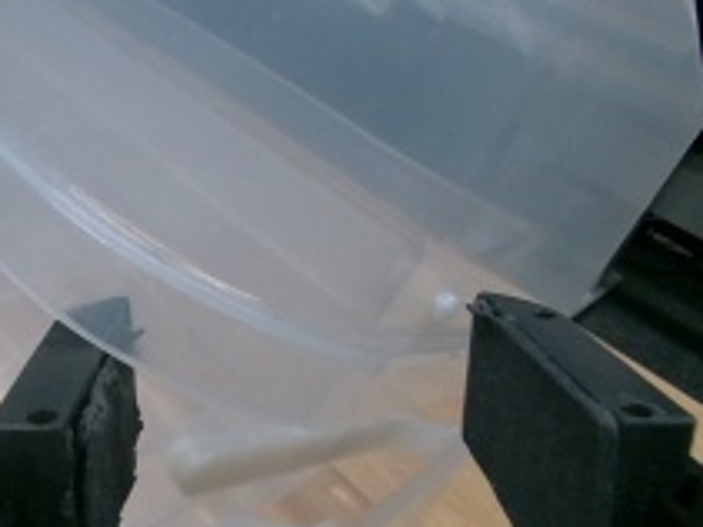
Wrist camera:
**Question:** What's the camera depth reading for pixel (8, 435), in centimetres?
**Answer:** 6.5 centimetres

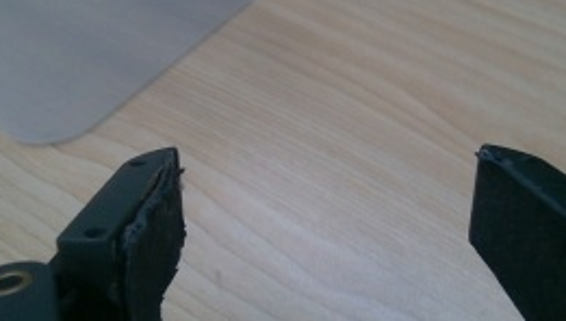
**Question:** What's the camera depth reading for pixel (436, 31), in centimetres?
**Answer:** 27.2 centimetres

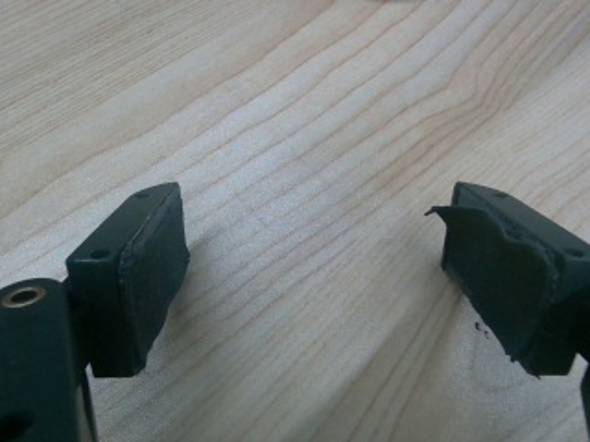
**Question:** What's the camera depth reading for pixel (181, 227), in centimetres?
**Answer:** 9.7 centimetres

